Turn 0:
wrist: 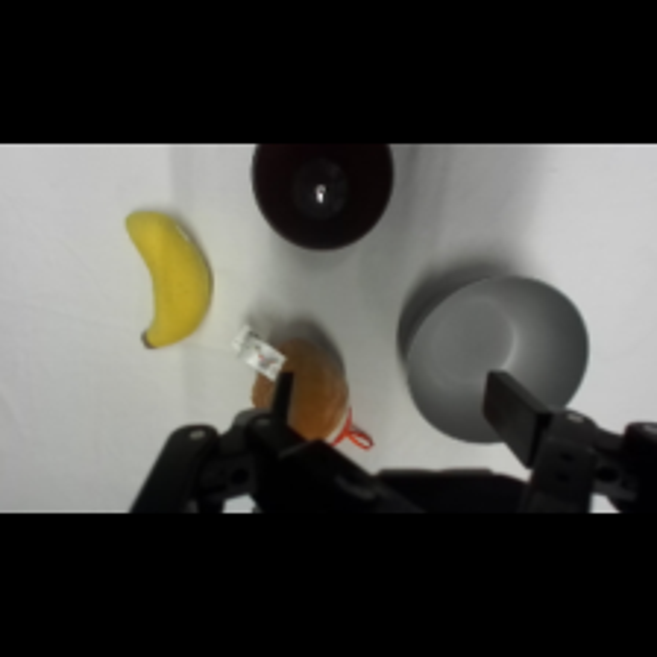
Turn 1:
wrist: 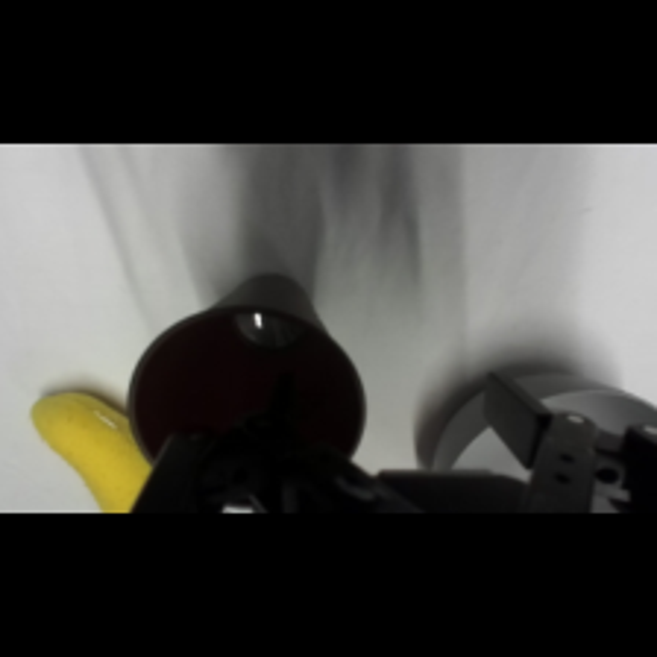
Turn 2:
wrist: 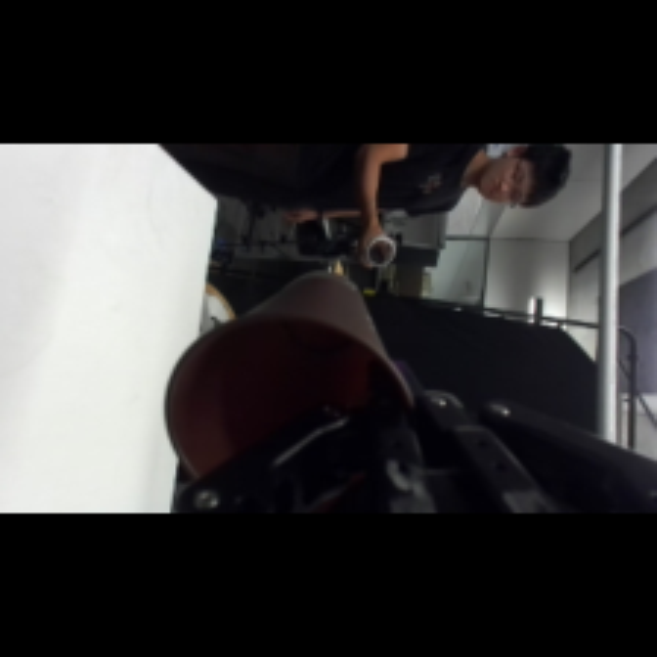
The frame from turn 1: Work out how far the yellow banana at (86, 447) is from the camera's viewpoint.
0.250 m
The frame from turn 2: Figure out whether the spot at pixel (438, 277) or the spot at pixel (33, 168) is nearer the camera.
the spot at pixel (33, 168)
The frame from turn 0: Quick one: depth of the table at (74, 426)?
0.437 m
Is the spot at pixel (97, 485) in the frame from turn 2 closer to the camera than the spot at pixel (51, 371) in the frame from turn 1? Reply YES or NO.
NO
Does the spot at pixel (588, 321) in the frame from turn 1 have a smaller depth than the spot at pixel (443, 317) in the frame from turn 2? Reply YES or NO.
YES
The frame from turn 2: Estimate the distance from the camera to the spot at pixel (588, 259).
3.641 m
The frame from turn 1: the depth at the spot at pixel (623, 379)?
0.298 m
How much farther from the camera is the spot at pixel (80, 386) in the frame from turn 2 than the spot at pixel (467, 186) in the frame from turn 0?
0.055 m
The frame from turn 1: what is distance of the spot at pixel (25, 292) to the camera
0.247 m
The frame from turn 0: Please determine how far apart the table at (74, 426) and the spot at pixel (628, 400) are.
0.682 m
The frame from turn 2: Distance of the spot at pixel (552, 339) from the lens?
1.162 m
